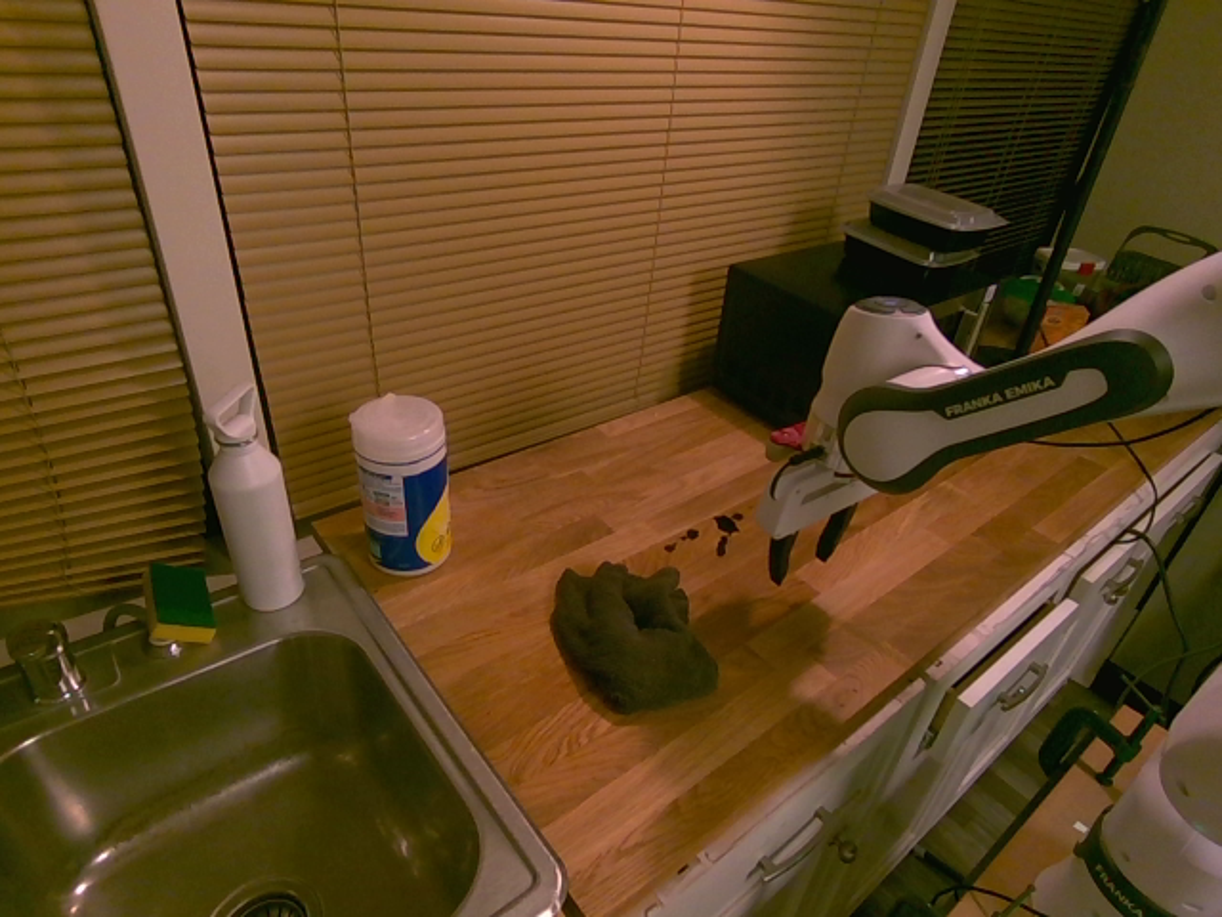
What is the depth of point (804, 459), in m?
0.790
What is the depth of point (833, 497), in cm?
84.3
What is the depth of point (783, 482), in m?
0.789
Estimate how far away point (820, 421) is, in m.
0.794
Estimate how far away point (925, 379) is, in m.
0.677
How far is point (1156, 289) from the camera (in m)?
0.544
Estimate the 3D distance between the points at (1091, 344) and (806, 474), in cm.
30.4
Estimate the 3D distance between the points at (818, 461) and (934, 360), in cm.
15.9
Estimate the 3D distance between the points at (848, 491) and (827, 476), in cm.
6.5
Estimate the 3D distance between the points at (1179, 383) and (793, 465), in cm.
33.3
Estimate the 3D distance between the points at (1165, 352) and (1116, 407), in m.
0.046
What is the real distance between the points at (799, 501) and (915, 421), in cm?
19.6
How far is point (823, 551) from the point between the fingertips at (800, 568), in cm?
4.1
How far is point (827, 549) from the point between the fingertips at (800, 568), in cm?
4.3
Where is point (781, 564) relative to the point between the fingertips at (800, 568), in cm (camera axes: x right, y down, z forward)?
-3.5, -1.2, -5.3
